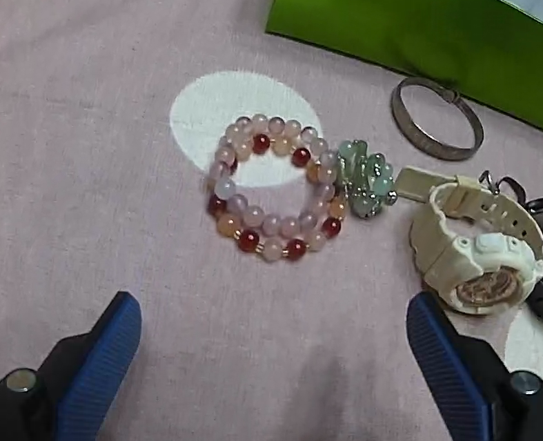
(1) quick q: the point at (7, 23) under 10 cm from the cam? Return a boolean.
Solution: False
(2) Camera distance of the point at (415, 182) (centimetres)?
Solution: The point at (415, 182) sits about 18.8 cm away.
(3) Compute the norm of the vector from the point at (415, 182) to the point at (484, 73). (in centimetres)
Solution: Approximately 10.5 cm.
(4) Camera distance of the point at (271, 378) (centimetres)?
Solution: 14.2 cm.
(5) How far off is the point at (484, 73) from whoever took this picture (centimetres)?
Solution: The camera is 22.7 cm from the point at (484, 73).
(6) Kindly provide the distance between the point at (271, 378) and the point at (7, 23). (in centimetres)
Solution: 22.4 cm
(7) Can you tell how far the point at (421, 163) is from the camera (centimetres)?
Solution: Approximately 20.9 cm.
